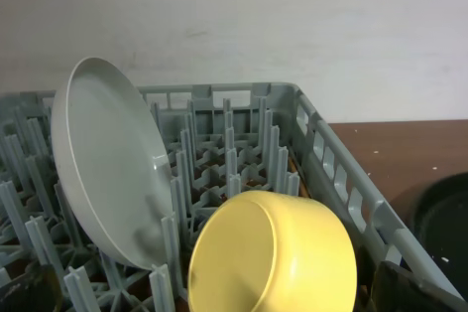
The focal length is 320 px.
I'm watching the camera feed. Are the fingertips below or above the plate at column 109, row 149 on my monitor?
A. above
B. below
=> B
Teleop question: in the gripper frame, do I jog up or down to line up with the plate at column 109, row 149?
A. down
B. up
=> A
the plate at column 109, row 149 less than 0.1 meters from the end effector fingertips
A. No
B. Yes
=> A
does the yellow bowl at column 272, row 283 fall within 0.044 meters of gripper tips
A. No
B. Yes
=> A
